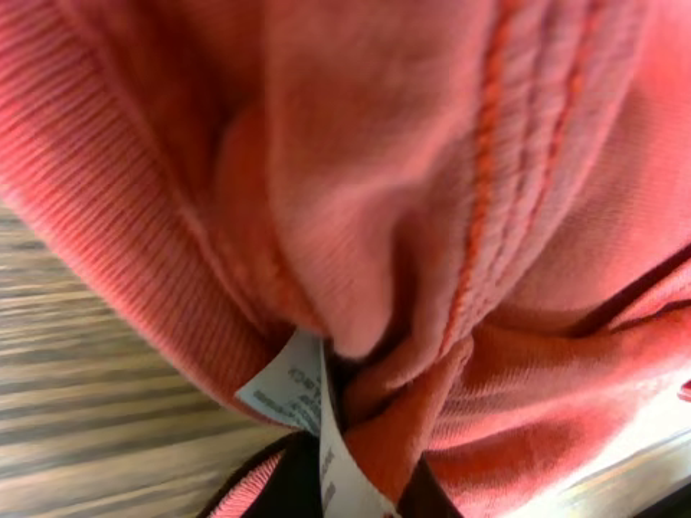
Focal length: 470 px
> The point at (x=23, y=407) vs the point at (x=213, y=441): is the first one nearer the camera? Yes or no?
Yes.
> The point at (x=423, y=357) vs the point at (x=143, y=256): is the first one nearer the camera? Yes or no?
No.
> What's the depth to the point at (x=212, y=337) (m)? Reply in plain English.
The camera's distance to the point at (x=212, y=337) comes out to 0.073 m.
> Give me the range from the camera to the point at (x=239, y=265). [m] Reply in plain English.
Relative to the camera, the point at (x=239, y=265) sits at a depth of 0.068 m.
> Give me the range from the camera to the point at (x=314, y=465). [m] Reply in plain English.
From the lens, the point at (x=314, y=465) is about 0.068 m away.
